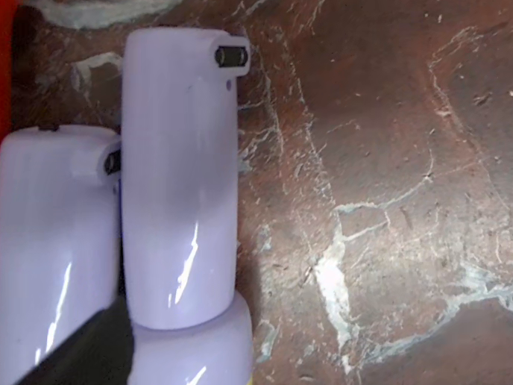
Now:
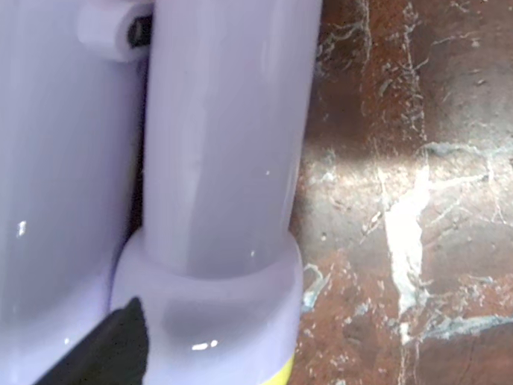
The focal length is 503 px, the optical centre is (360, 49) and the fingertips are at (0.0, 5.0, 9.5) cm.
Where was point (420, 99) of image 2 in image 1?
[325, 174]
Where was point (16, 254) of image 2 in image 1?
[36, 336]
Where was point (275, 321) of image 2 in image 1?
[231, 356]
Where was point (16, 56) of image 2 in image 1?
[29, 194]
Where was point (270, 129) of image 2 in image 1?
[211, 215]
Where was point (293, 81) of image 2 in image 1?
[222, 179]
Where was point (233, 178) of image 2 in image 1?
[188, 254]
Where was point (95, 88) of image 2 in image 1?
[85, 207]
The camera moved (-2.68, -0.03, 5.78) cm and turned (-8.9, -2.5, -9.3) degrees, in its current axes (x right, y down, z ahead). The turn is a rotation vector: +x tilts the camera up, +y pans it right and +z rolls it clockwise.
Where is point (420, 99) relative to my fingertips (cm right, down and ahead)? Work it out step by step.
Match in image 1: (325, 174)
Lens distortion: small
With the camera's turn undone = (325, 174) rotated by (8.9, 2.5, 9.3) degrees = (335, 88)
Disparity in x = 335 - 420 = -85 px
Pixels from centre = 335 - 360 = -25 px
Depth = (focal length * move right - pixels from centre * move ahead) / disparity = (503 * (-2.68) - (-25) * 5.78) / (-85) = (-1348.04 - (-144.5)) / (-85) = -1203.54 / (-85) = 14.2 cm
Right of the camera = (x - centre x) * depth / focal length = (420 - 360) * 14.2 / 503 = 1.7 cm
Down from the camera = (y - centre y) * depth / focal length = (99 - 49) * 14.2 / 503 = 1.4 cm
From the fingertips = (right, down, depth) - fingertips = (1.7, 1.4, 14.2) - (0.0, 5.0, 9.5) = (1.7, -3.6, 4.7) cm
Is that point where the fingertips would close? no
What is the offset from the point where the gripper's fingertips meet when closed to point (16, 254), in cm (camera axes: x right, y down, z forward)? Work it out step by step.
Match in image 1: (36, 336)
Lens distortion: small, but non-square pixels can throw off triangulation
Estimated depth ~ 10.7 cm
Right of the camera ~ -7.3 cm
Down from the camera ~ 4.1 cm
From the fingertips = (right, down, depth) - fingertips = (-7.3, 4.1, 10.7) - (0.0, 5.0, 9.5) = (-7.3, -0.9, 1.2) cm
Is that point where the fingertips would close? no
